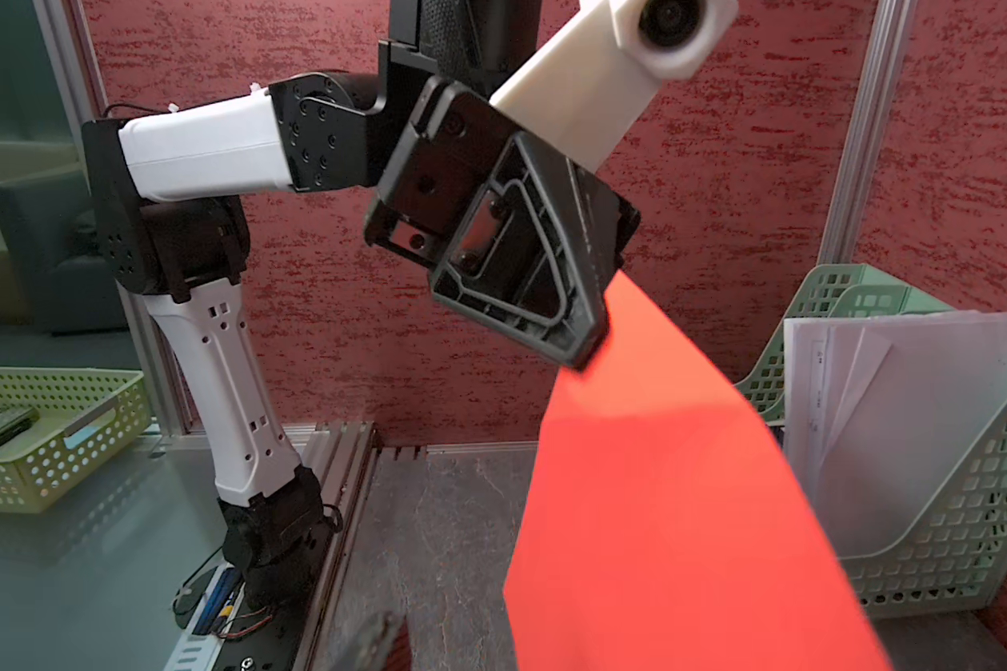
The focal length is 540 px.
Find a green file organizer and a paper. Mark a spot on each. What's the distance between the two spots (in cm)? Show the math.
Green file organizer: pixel (944, 569), depth: about 57.2 cm
Paper: pixel (891, 418), depth: about 54.7 cm
Difference across the image: about 17.0 cm
Depth difference = 57.2 - 54.7 = 2.5 cm
Distance = sqrt(difference across the image^2 + depth difference^2) = sqrt(17.0^2 + 2.5^2) = 17.2 cm
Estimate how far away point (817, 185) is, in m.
0.80
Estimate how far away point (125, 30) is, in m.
0.65
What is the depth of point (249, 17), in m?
0.66
